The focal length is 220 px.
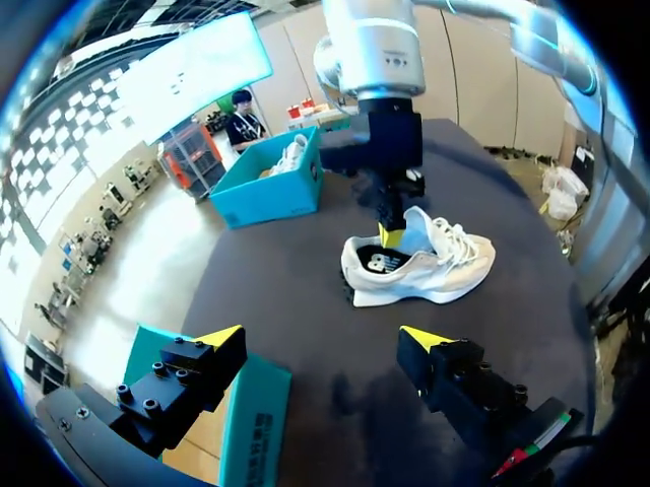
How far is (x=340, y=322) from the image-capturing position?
0.364 meters

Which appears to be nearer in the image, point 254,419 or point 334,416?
point 254,419

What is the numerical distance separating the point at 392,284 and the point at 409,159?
18.5 centimetres

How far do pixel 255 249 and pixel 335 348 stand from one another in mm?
346

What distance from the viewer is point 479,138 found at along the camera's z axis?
65.50 inches

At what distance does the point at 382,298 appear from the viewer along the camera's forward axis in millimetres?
353

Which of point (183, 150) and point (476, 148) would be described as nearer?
point (476, 148)

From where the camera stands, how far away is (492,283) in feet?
1.016

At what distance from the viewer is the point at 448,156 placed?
0.601 meters

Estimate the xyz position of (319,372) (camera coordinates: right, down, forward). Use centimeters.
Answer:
(-0.5, 20.4, 31.1)

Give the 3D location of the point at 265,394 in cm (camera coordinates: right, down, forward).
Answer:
(-7.8, 19.9, 23.7)

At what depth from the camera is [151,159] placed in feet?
18.015

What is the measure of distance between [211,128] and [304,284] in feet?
24.182

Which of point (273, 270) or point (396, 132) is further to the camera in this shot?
point (273, 270)

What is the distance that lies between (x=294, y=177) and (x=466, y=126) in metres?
2.261

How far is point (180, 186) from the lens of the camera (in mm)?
2710

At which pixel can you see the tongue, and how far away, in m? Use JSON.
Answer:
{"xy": [418, 228], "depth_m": 0.314}

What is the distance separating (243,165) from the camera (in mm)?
740
